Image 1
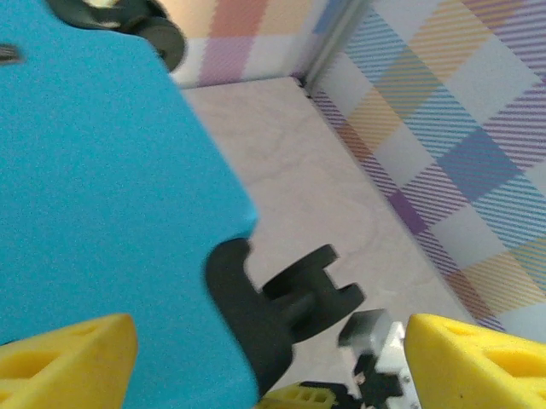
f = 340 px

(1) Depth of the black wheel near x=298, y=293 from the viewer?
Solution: approx. 7.4 in
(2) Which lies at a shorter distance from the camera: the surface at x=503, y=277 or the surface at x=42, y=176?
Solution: the surface at x=42, y=176
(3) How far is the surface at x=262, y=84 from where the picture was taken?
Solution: approx. 23.7 in
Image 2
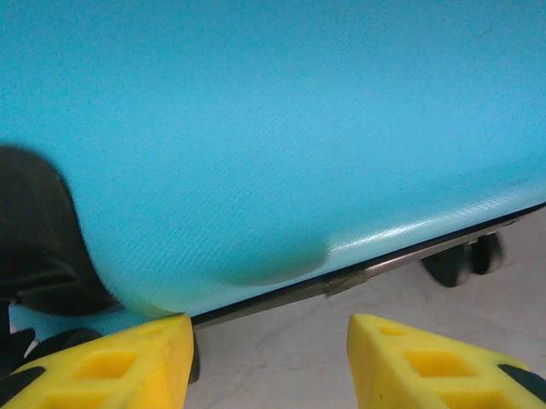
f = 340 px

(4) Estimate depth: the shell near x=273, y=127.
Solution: approx. 3.3 in
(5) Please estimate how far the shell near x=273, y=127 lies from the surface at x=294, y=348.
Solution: approx. 9.8 in
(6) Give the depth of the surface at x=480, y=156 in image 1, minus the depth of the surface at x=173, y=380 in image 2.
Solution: 16.8 in
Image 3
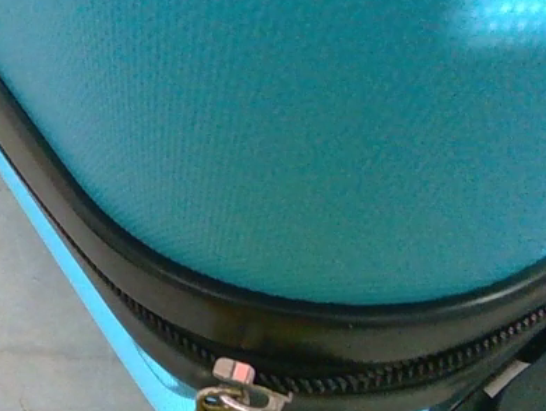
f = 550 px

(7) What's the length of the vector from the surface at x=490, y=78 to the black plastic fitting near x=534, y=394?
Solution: approx. 3.1 in
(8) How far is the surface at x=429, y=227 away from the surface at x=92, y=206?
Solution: approx. 1.8 in
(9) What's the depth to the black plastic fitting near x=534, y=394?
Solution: approx. 4.5 in
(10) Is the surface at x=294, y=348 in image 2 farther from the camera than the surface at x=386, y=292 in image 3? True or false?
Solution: true
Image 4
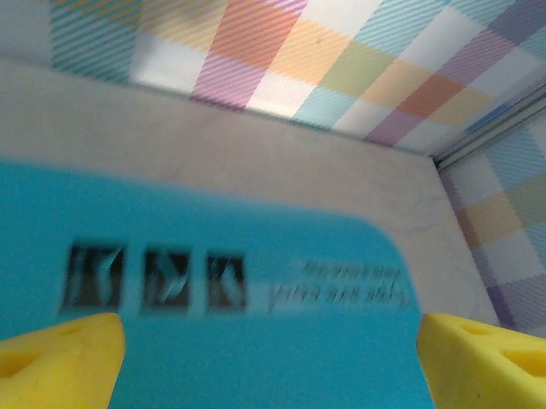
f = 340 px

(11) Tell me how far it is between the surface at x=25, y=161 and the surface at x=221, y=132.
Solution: approx. 9.5 in
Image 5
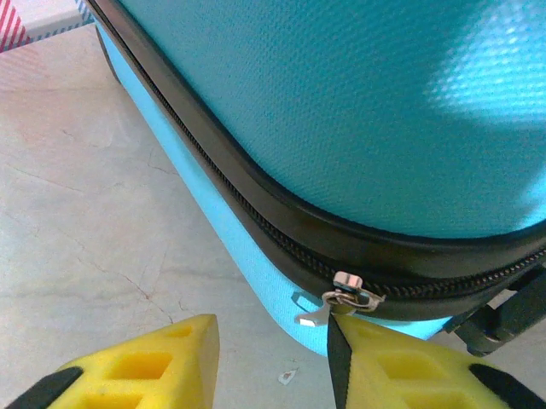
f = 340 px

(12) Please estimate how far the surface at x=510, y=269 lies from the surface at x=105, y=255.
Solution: approx. 8.2 in
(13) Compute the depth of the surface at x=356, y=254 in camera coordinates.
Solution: approx. 2.9 in
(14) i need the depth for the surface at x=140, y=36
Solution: approx. 4.8 in
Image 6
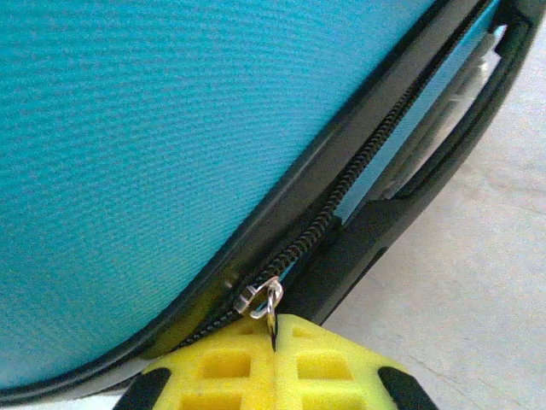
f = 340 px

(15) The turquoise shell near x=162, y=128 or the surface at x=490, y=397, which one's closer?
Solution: the turquoise shell near x=162, y=128
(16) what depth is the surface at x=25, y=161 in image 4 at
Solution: approx. 13.5 in
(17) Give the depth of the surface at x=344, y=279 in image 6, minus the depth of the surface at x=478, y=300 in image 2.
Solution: -7.5 in
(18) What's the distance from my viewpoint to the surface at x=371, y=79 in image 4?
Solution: approx. 20.6 in
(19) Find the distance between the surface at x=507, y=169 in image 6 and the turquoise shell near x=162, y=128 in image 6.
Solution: approx. 7.9 in
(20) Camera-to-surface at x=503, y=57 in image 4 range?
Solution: approx. 20.9 in
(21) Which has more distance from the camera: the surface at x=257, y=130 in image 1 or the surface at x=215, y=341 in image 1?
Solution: the surface at x=257, y=130 in image 1
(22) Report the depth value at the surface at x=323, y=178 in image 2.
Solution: approx. 3.5 in
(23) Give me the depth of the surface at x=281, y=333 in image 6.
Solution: approx. 3.1 in
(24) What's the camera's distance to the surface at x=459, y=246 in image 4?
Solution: approx. 25.5 in
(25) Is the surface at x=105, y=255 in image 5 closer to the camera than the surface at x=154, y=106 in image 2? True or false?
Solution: false
